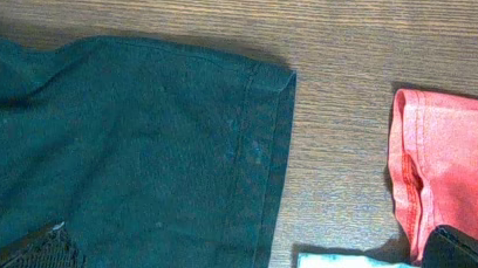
The black cloth at 115,135 is located 18 centimeters from the end effector's fingertips.
